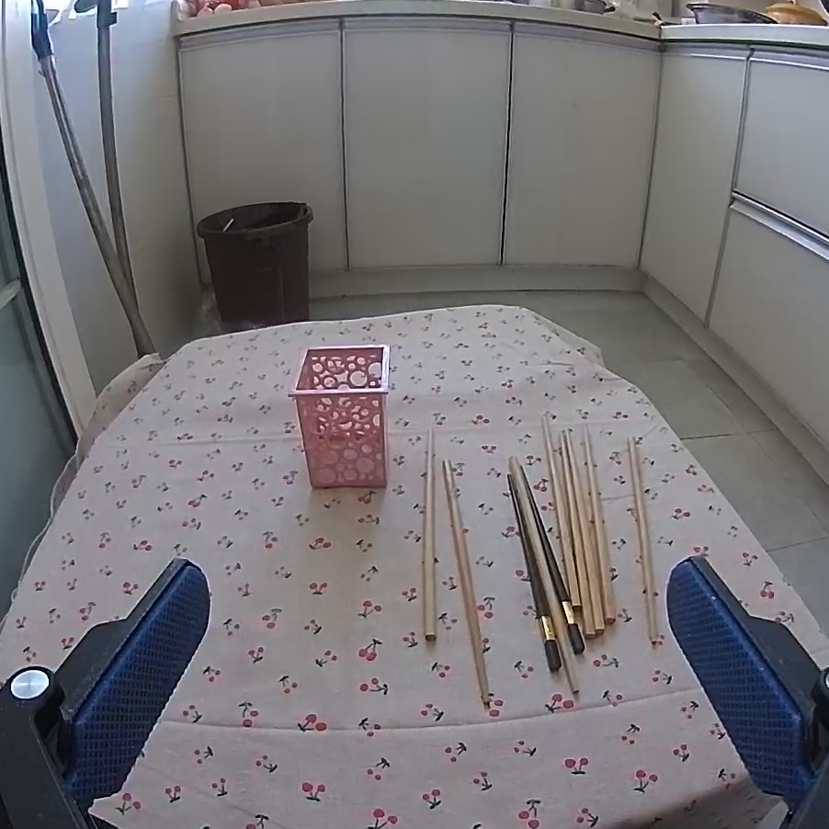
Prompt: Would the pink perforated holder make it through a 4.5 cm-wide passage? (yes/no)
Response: no

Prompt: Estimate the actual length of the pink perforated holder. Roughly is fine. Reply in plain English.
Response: The longest visible dimension of the pink perforated holder is 12 cm.

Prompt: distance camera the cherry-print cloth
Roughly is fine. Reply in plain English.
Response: From the lens, the cherry-print cloth is about 35 cm away.

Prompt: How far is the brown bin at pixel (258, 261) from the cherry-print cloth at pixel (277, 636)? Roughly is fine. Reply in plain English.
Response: As the crow flies, the brown bin to the cherry-print cloth is 92 cm.

